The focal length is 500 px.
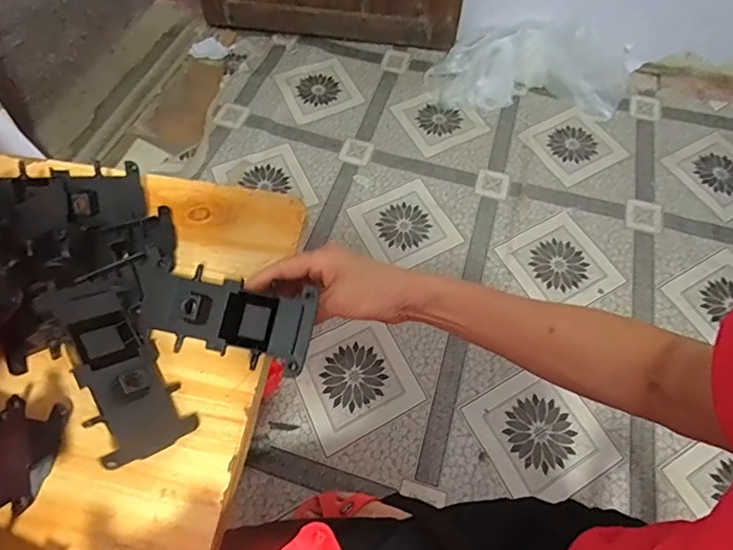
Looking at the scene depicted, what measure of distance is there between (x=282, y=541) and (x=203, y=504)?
10.00 inches

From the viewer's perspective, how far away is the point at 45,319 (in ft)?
1.317

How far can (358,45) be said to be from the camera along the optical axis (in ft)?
4.938

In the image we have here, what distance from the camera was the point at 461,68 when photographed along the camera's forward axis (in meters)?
1.411

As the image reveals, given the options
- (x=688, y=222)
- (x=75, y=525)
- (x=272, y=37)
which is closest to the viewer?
(x=75, y=525)

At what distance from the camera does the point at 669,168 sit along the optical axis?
4.233 ft

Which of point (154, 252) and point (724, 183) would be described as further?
point (724, 183)

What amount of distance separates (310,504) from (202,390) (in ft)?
1.712

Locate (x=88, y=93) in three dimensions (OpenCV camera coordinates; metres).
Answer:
(-0.761, -0.497, 1.351)

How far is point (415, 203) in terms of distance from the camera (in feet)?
4.034

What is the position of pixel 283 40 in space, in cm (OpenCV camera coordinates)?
(-25.6, -72.1, 153.7)

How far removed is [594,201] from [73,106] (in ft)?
4.481

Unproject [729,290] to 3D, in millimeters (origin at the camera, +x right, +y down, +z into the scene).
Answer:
(784, 32, 1114)

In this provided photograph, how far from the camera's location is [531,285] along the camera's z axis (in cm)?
112.0

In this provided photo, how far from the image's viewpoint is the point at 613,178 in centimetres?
128.4

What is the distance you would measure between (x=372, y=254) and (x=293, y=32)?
2.668 feet

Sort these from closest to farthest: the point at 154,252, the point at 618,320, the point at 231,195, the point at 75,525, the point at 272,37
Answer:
the point at 75,525 → the point at 618,320 → the point at 154,252 → the point at 231,195 → the point at 272,37

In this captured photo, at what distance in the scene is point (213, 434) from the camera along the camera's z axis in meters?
0.395

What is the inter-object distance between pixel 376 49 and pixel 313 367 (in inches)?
39.52

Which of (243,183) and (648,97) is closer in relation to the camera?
(243,183)

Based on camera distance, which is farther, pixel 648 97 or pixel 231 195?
pixel 648 97

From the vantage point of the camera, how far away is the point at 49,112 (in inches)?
51.53

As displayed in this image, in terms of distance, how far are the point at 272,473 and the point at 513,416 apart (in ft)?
1.502
